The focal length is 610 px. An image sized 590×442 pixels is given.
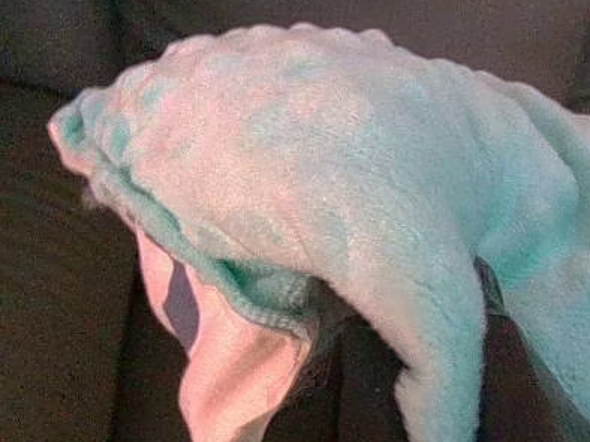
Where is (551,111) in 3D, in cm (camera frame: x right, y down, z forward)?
(6.1, -2.6, 14.0)

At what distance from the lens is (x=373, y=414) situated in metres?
0.06

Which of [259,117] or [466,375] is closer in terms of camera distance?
[466,375]

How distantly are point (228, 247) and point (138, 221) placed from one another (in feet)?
0.14

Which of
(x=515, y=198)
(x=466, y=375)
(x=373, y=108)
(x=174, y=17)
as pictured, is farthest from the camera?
(x=174, y=17)

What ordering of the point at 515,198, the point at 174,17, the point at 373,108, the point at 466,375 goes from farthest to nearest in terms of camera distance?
1. the point at 174,17
2. the point at 515,198
3. the point at 373,108
4. the point at 466,375

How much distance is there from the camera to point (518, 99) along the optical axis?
5.47 inches

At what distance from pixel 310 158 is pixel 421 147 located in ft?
0.06

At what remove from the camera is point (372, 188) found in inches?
2.88

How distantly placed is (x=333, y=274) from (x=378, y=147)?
0.061ft

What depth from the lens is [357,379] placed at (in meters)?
0.07

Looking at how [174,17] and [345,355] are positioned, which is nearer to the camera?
[345,355]

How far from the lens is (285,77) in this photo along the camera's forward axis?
0.11 m

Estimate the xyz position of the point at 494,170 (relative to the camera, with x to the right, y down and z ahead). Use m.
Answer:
(0.037, -0.009, 0.110)

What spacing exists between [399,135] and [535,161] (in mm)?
49

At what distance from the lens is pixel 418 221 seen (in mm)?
70

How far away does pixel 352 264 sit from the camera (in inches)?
2.71

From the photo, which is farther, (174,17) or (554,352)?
(174,17)

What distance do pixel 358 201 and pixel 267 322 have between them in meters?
0.04

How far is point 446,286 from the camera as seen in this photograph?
0.07 m

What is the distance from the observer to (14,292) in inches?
17.02

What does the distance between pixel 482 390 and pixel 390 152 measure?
0.03 meters

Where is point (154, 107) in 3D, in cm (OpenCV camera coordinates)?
(-2.9, -2.4, 13.5)
